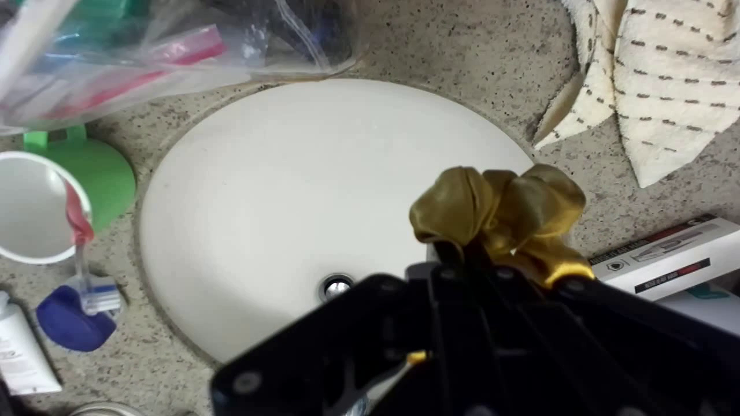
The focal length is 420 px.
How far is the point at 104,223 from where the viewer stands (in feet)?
1.005

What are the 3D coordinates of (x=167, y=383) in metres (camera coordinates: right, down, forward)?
(-0.209, 0.178, 0.431)

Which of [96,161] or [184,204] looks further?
[184,204]

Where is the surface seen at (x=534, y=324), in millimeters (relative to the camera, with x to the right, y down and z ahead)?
(37, 26, 96)

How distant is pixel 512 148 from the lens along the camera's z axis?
394mm

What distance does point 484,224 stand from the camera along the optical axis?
156mm

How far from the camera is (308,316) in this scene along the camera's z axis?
0.106 metres

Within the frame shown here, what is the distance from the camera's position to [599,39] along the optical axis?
34.5 centimetres

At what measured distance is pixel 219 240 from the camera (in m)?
0.418

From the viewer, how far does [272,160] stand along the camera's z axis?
38.2 centimetres

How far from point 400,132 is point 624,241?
0.260 m

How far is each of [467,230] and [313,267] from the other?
326mm

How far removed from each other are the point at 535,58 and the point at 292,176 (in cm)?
23.7

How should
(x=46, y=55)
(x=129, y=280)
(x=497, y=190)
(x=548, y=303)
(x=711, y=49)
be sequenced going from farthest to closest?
(x=129, y=280) > (x=711, y=49) > (x=46, y=55) > (x=497, y=190) > (x=548, y=303)

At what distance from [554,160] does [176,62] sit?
1.064 feet

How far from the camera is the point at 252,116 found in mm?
360

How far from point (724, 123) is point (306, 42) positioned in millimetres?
337

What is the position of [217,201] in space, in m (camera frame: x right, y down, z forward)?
(-0.145, -0.006, 0.395)

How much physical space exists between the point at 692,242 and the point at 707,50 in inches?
6.95

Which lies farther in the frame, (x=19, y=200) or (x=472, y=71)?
(x=472, y=71)

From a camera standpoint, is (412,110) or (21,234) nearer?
(21,234)

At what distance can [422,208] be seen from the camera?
16.4 centimetres

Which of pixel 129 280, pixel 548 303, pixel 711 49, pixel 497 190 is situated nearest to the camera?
pixel 548 303
